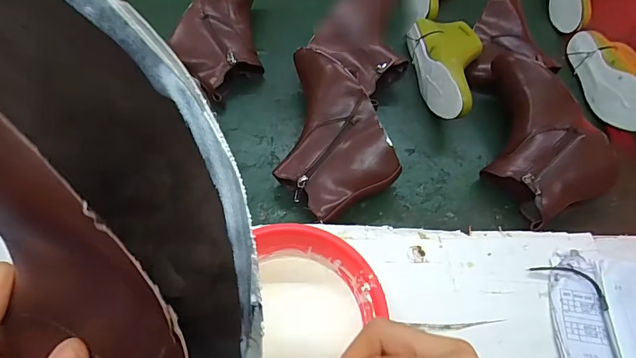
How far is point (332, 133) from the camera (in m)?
0.530
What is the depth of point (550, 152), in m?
0.559
